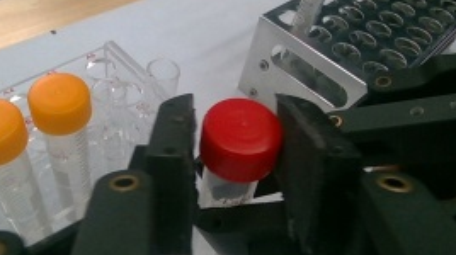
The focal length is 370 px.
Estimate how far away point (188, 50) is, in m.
0.342
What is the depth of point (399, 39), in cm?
26.6
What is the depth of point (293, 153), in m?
0.091
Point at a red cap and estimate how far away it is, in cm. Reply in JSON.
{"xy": [240, 140], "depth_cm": 9.6}
